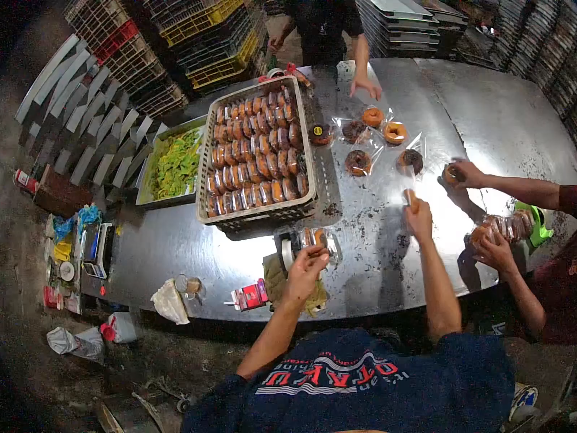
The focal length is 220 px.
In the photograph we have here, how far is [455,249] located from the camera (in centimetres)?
55.7

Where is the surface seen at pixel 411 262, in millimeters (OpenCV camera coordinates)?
(376, 145, 600)

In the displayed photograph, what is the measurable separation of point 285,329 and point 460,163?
717mm

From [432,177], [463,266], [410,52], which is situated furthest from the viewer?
[410,52]

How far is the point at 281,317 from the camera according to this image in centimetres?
40.5

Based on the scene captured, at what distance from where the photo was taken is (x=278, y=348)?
40.0 cm

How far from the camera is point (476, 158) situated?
23.81 inches

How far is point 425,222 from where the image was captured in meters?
0.496

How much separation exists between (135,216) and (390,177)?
118.8cm

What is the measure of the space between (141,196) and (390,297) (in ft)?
3.826

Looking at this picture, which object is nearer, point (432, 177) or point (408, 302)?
point (408, 302)

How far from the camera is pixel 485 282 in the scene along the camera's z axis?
49.1 centimetres

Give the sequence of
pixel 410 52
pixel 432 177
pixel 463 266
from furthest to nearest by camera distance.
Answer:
pixel 410 52
pixel 432 177
pixel 463 266

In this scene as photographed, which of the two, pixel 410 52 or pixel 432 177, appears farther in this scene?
pixel 410 52

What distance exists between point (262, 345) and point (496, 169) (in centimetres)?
98.4

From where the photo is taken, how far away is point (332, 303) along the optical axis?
628 mm

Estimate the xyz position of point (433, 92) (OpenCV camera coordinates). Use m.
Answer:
(0.658, -0.590, 0.752)

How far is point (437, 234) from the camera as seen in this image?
59.4cm

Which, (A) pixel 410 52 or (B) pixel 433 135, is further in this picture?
(A) pixel 410 52

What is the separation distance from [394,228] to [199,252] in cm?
70.8

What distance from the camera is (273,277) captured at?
695 mm

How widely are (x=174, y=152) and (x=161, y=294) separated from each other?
0.648 m

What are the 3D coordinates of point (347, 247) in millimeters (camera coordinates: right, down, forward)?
(184, 97, 670)
